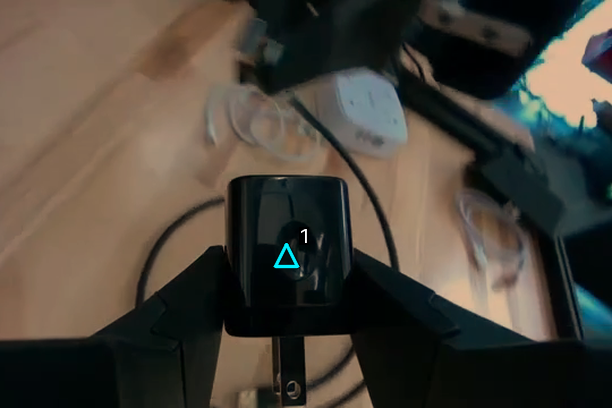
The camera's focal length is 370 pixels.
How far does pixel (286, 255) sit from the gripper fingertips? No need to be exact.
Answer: 2 cm.
